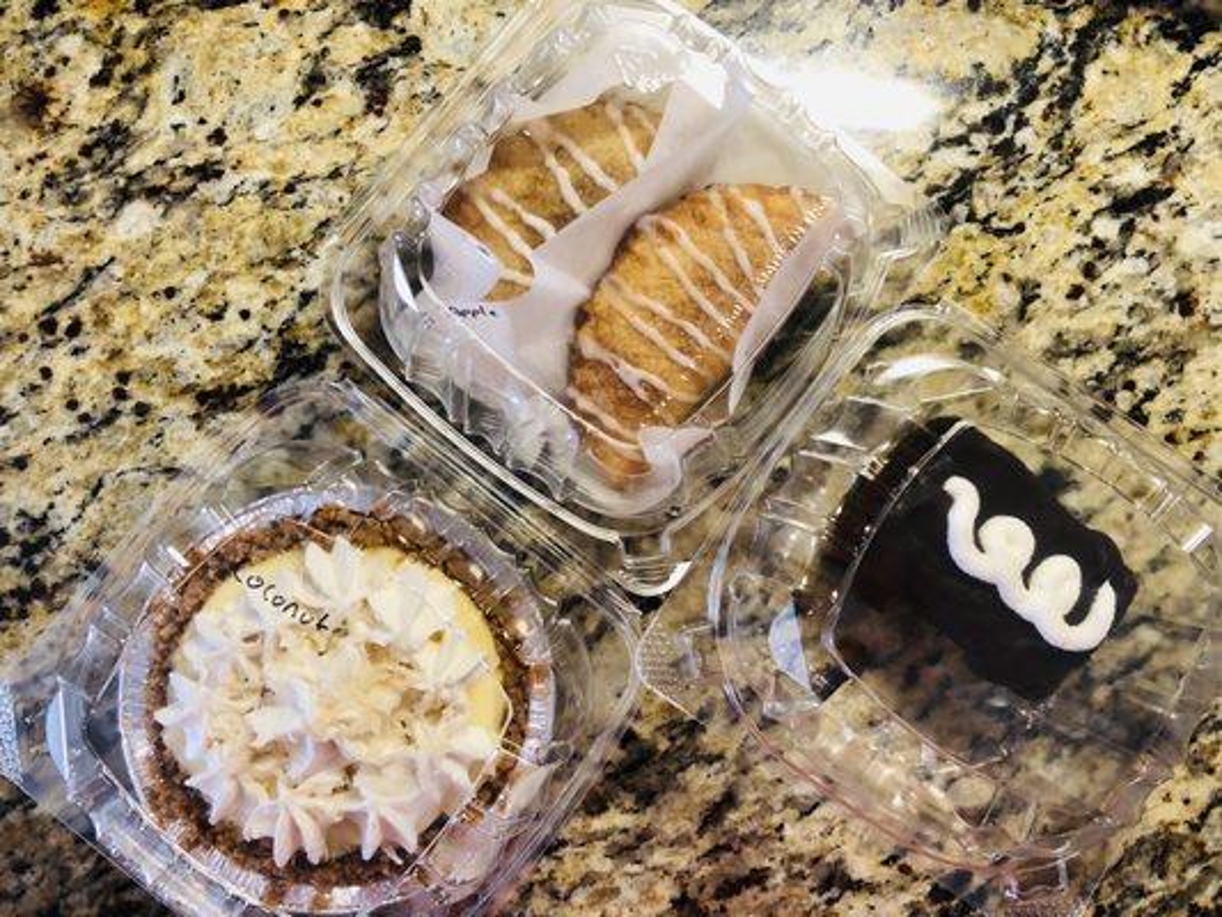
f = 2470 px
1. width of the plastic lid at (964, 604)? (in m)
approximately 0.142 meters
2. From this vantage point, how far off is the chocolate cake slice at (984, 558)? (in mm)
approximately 691 millimeters
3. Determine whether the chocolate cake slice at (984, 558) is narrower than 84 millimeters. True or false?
true
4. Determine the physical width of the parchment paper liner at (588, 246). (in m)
approximately 0.116 meters
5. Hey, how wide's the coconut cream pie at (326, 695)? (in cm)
approximately 10.4 centimeters
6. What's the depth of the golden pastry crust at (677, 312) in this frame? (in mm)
approximately 697 millimeters
